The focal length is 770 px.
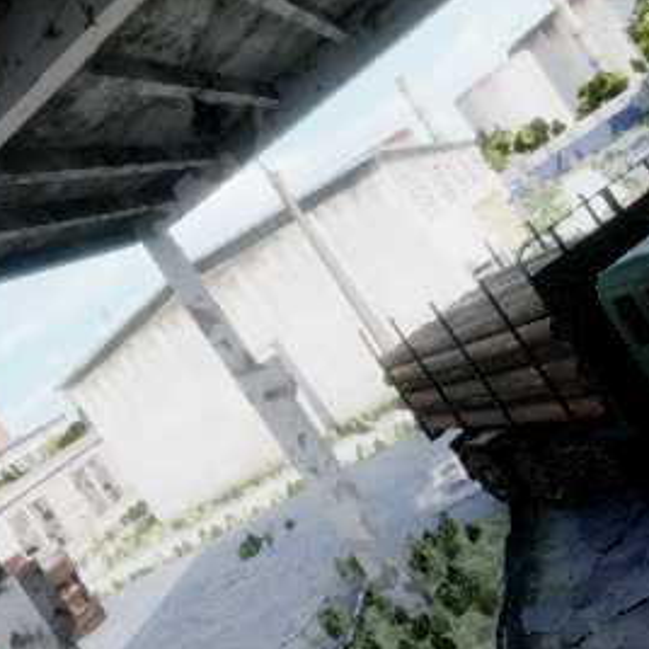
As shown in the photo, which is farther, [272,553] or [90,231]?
[272,553]

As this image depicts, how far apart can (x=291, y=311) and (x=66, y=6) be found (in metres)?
25.1

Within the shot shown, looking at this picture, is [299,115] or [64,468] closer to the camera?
[299,115]

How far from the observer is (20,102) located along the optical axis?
5.06 metres

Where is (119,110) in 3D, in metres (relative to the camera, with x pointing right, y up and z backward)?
(-2.27, 2.32, -8.28)

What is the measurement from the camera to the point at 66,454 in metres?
48.9

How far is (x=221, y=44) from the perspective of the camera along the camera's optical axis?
8855 millimetres

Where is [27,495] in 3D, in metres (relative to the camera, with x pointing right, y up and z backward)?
(-16.59, -9.48, -40.44)

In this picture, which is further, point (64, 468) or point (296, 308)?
point (64, 468)

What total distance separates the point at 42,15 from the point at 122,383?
2875 cm

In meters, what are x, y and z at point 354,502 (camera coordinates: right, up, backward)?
(0.39, -2.93, -12.80)

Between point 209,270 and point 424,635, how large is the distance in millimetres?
20438

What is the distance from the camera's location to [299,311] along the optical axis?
29836 mm

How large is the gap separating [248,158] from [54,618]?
779 cm

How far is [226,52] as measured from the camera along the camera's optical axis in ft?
30.1

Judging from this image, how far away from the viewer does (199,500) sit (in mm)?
32683

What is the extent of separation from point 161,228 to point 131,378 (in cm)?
2082

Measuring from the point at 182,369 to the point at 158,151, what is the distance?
22140 millimetres

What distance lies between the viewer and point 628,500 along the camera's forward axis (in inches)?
502

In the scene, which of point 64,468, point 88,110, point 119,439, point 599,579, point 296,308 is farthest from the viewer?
point 64,468

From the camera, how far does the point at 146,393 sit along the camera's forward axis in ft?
106

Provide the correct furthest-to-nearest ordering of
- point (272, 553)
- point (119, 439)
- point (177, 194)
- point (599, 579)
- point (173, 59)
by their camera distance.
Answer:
point (119, 439), point (272, 553), point (177, 194), point (599, 579), point (173, 59)

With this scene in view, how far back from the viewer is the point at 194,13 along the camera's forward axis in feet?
25.1
